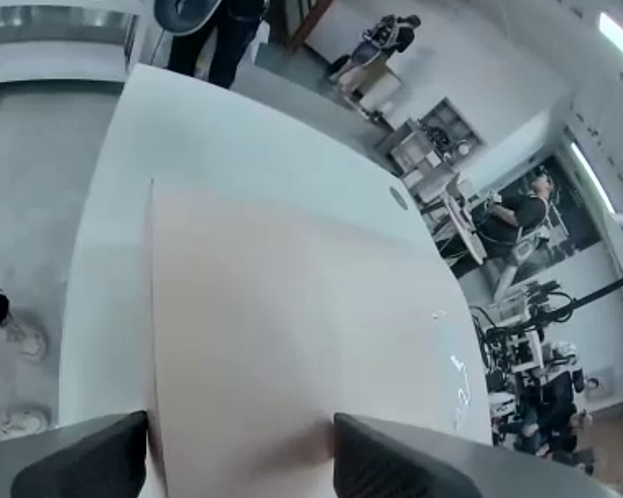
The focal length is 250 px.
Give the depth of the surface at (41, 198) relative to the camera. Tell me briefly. Relative to the camera, the surface at (41, 198) sits at a depth of 1.9 feet.
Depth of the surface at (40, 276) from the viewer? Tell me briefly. The surface at (40, 276) is at a depth of 1.6 feet.
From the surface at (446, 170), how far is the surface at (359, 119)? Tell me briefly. The straight-line distance between the surface at (446, 170) and the surface at (359, 119) is 4.8 feet.
